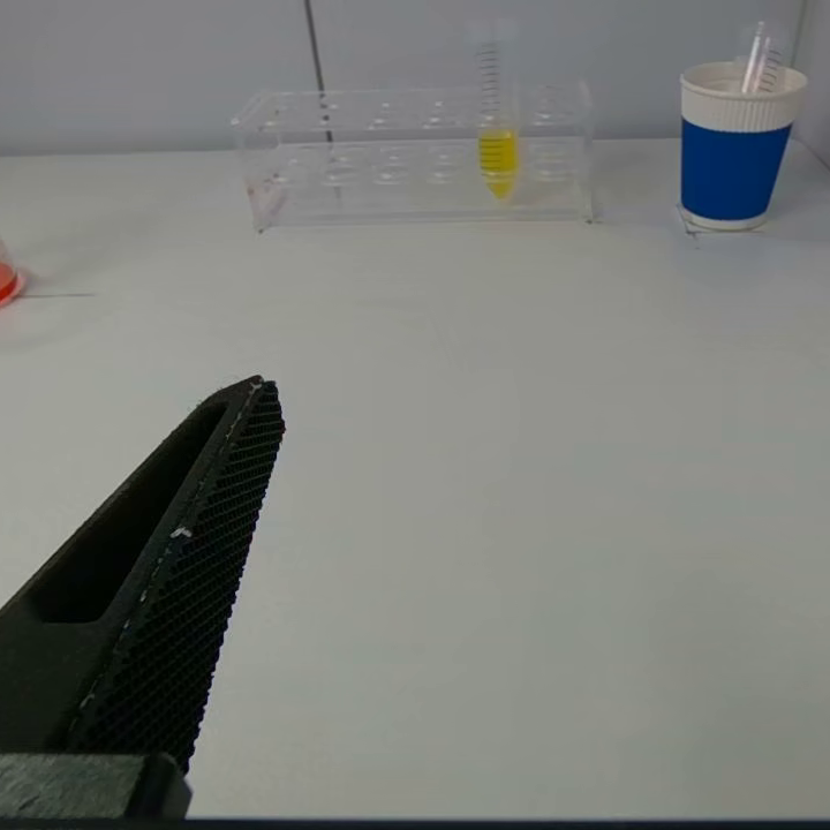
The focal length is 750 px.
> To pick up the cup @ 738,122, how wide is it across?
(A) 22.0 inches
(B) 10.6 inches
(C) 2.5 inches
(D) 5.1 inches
(C) 2.5 inches
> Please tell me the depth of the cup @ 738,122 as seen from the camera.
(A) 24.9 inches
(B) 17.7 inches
(B) 17.7 inches
